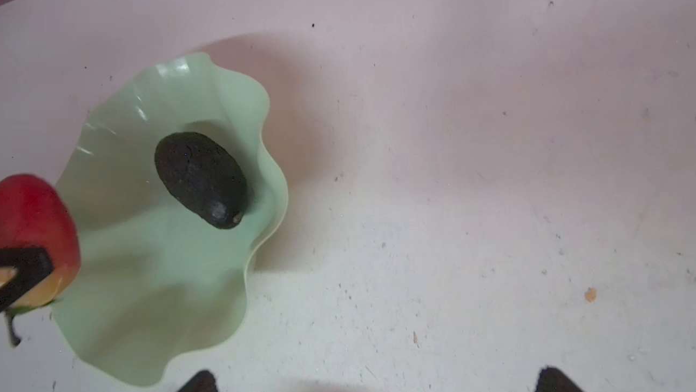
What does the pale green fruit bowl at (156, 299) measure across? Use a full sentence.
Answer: For the pale green fruit bowl at (156, 299), the width is 18.7 centimetres.
